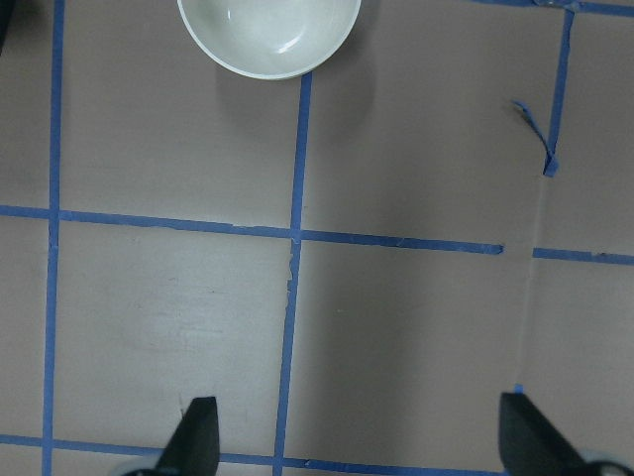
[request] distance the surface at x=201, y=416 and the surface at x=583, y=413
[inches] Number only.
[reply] 19
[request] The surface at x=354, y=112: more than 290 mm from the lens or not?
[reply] yes
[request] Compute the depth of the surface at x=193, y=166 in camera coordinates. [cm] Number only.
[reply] 45
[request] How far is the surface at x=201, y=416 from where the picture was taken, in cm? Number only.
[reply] 13
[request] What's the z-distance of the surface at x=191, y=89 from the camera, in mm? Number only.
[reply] 439
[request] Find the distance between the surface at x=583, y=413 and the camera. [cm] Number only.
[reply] 48
